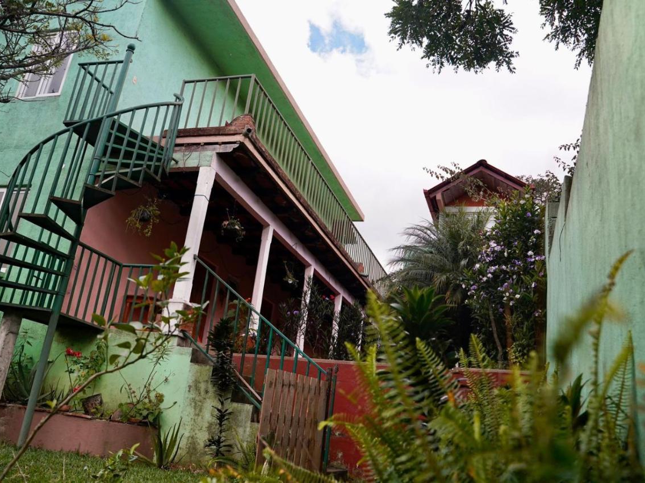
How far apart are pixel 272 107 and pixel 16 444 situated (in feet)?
19.1

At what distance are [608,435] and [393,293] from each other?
5.20 ft

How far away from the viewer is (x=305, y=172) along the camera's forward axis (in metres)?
10.2

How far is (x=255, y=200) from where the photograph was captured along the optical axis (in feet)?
28.0

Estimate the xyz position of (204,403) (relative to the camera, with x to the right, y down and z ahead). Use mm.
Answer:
(-1254, 1725, 5901)

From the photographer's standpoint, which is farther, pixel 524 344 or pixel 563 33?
pixel 524 344

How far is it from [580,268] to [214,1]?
27.5 ft

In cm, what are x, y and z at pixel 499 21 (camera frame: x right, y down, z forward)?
(241, -299, 747)

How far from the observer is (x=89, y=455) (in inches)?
209

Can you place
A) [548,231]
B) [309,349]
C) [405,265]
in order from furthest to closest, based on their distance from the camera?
[405,265]
[309,349]
[548,231]

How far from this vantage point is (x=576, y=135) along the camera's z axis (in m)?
7.72

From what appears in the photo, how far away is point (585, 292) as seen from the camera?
2.77m

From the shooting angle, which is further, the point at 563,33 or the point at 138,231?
the point at 138,231

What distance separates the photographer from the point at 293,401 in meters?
5.20

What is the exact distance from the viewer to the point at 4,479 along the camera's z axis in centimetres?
356

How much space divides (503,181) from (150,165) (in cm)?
1170

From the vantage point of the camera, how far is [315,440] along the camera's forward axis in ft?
18.2

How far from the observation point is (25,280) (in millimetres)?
7159

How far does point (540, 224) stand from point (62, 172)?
27.0 feet

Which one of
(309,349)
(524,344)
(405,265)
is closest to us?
(524,344)

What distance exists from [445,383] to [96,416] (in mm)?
5332

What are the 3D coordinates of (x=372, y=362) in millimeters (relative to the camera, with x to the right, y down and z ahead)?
(113, 272, 1237)
